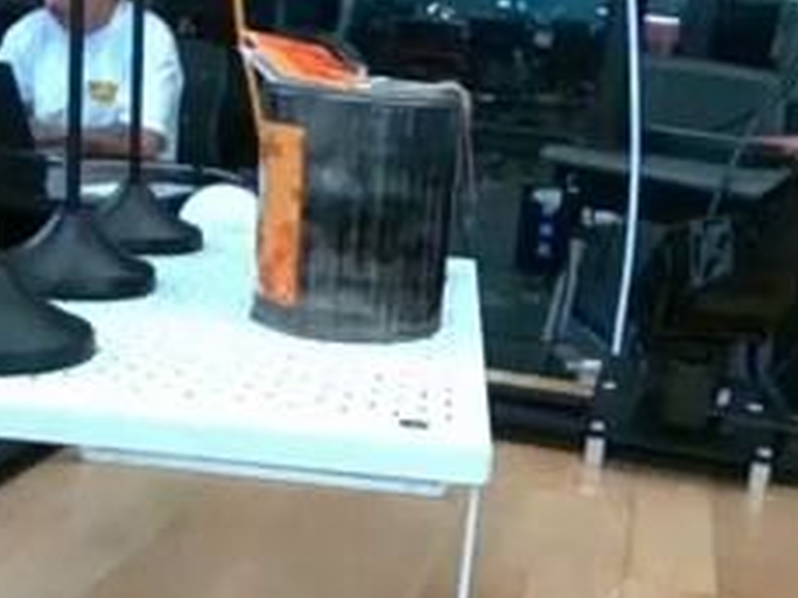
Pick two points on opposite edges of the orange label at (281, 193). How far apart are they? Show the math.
Real span: about 6.7 cm
Edges: (281, 124), (281, 302)
Span in the image = 302 - 124 = 178 px
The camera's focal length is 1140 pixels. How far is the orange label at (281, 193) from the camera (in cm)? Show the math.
Depth = focal length * real span / span in the image = 1140 * 6.7 / 178 = 42.9 cm
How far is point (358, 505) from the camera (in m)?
0.631
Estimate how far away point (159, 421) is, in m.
0.327
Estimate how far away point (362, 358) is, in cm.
40.3
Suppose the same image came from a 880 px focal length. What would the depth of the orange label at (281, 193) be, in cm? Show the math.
Depth = focal length * real span / span in the image = 880 * 6.7 / 178 = 33.1 cm
